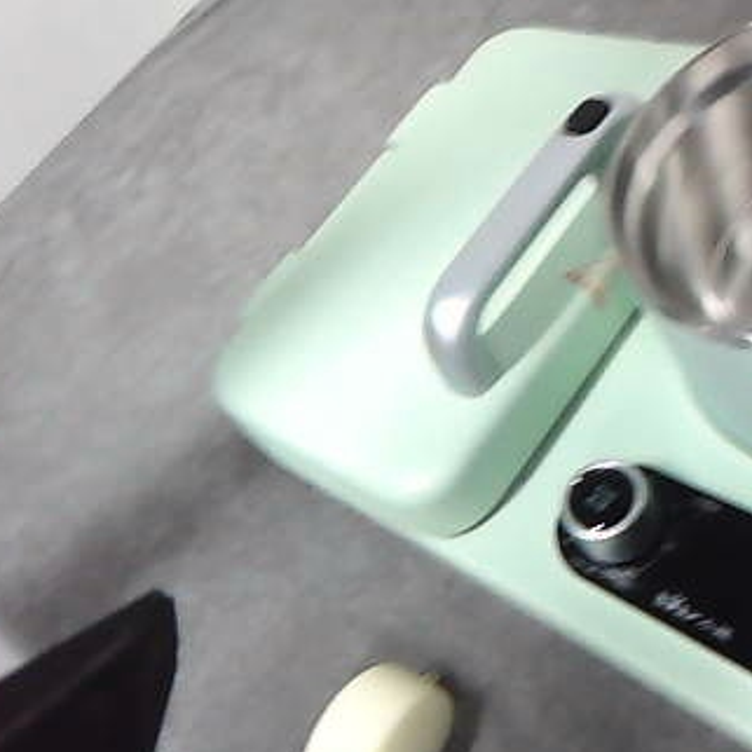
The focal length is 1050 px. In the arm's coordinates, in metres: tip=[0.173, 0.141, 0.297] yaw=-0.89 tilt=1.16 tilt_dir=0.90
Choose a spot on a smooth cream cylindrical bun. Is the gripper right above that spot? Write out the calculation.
Smooth cream cylindrical bun: at (380, 734)
Where the gripper would land: below the picture
Error right in the picture: about -0.163 m
Error up in the picture: about 0.104 m
Picture right, in the arm's axes = (cos(yaw), sin(yaw)) = (cos(-0.89), sin(-0.89)) = (0.629, -0.777)
Picture up, in the arm's axes = (-sin(yaw), cos(yaw)) = (0.777, 0.629)
Move = error right * picture right + error up * picture up = -0.163 * (0.629, -0.777) + 0.104 * (0.777, 0.629) = (-0.022, 0.192) m
Target = tip + move = (0.173, 0.141) + (-0.022, 0.192) = (0.151, 0.333) m
Length of the move = sqrt((-0.022)^2 + 0.192^2) = 0.193 m
Lined up (within 0.02 m)? 0.193 >= 0.02, so no
